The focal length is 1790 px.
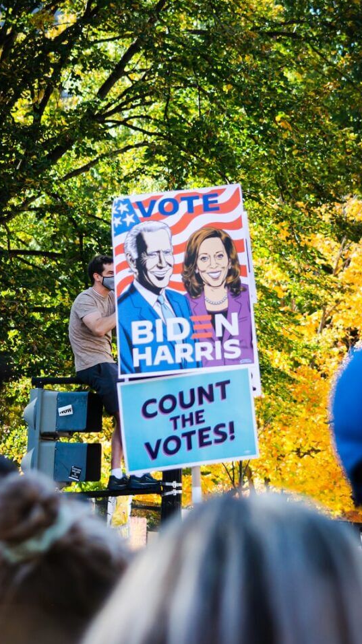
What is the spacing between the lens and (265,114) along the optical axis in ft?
75.4

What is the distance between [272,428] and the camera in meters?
38.0

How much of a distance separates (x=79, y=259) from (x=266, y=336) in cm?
419

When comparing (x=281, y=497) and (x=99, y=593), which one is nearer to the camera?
(x=281, y=497)

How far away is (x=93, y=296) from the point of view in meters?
13.9

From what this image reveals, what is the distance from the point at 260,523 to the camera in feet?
5.02

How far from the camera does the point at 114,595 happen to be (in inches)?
62.0

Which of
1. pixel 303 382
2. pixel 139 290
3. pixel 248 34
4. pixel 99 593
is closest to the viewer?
pixel 99 593

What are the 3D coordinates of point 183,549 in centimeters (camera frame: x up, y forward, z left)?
(-19, 152, 0)

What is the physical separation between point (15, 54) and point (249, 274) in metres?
12.0

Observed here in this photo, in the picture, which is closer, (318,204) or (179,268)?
(179,268)

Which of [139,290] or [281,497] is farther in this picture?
[139,290]

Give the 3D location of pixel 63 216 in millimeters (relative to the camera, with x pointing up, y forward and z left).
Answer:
(1579, 26759, 1749)

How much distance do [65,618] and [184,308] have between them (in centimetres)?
949

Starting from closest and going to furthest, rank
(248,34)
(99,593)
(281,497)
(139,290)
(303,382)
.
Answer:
(281,497)
(99,593)
(139,290)
(248,34)
(303,382)

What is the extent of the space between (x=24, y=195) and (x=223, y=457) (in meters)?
13.6

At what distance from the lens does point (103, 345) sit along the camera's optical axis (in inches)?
540

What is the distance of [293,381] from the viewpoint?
2966cm

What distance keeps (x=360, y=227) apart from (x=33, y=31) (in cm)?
555

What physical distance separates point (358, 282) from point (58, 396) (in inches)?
940

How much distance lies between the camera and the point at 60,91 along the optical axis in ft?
91.1

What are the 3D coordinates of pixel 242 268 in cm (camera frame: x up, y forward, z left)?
(34, 1144, -39)

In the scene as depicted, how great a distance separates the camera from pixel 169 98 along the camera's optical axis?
78.8 ft
